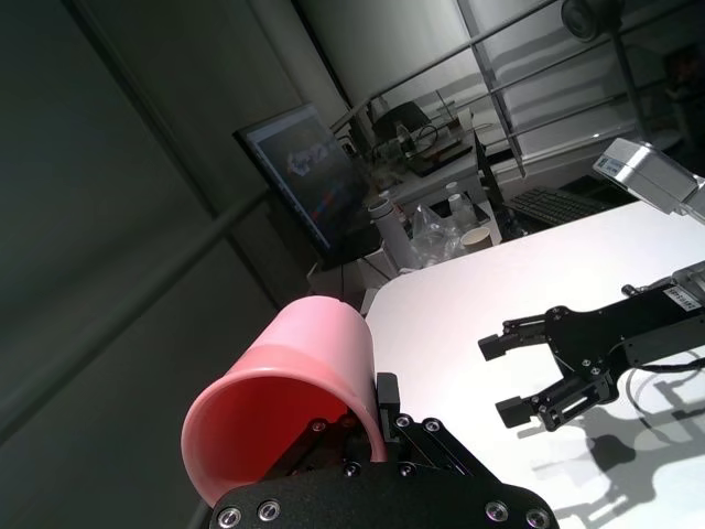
At what distance from the camera does the point at (423, 135) appear?
Answer:
about 2350 mm
What is the depth value of the white table at pixel (529, 285)?
Answer:
about 602 mm
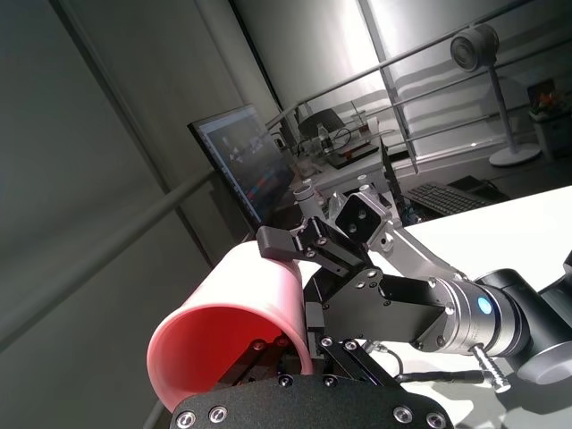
At what distance from the camera does the monitor at pixel (246, 161) appear?
Answer:
about 1172 mm
What is the depth value of the point at (36, 156)?
Answer:
about 919 mm
